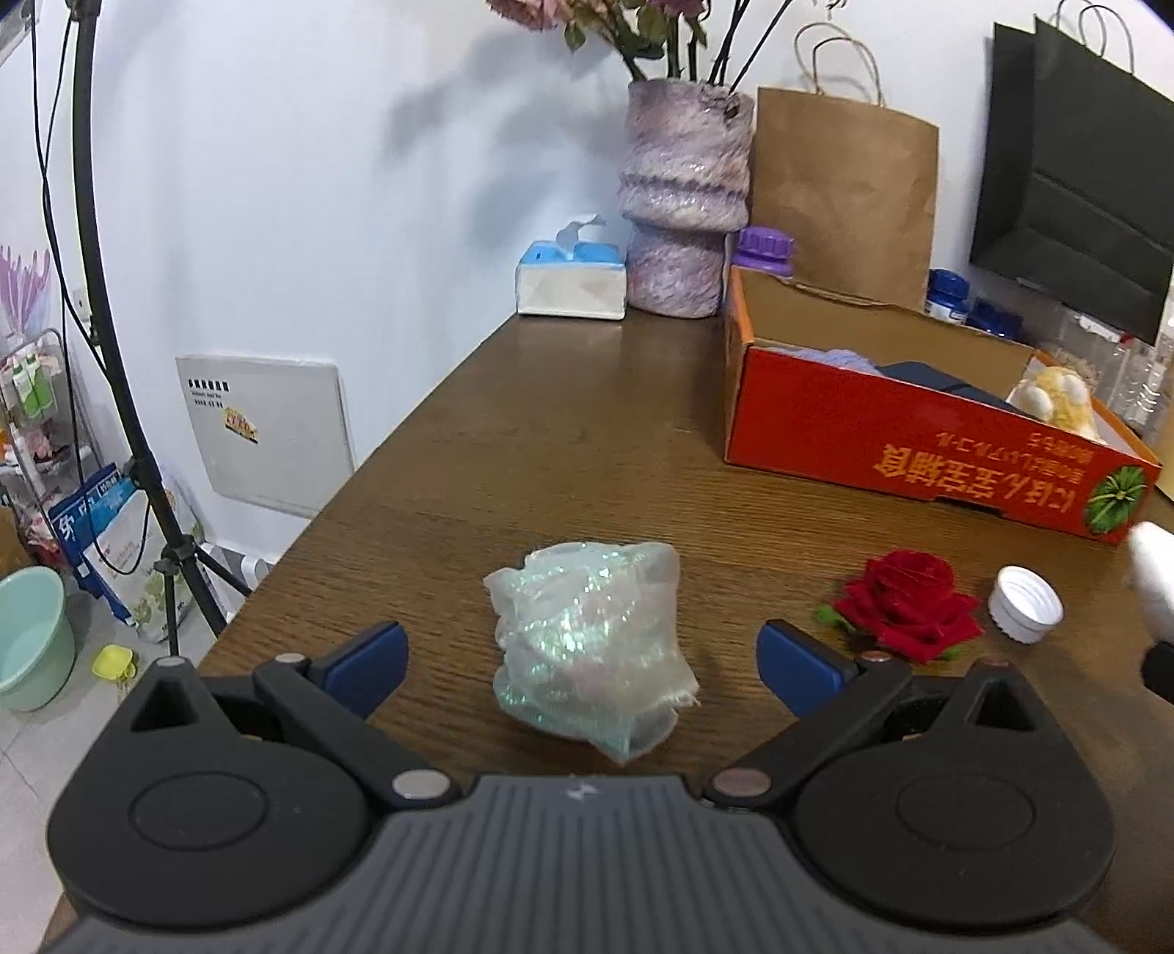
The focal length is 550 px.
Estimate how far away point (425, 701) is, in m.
0.17
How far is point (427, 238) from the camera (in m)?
0.64
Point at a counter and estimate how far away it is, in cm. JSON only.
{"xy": [558, 439], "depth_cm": 31.4}
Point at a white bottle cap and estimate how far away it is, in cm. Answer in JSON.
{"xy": [1024, 602], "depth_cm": 18.8}
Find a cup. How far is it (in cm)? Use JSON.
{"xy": [592, 641], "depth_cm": 13.5}
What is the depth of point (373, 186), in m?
0.61
